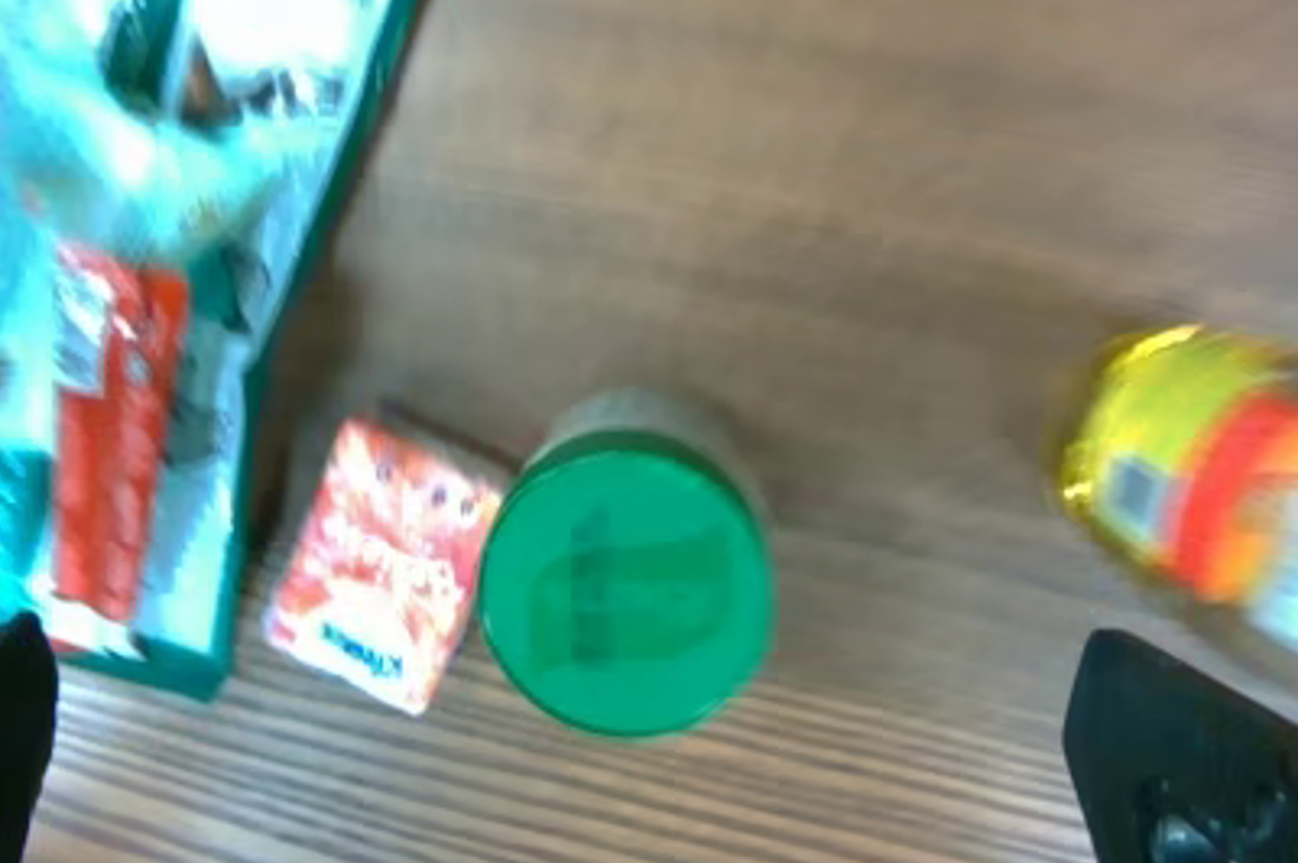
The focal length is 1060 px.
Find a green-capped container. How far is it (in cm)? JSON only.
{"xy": [624, 605], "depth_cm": 22.9}
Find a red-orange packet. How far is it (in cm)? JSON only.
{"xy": [381, 575], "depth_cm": 29.7}
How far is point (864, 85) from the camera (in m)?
0.293
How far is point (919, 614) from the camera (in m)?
0.304
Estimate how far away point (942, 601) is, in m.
0.303
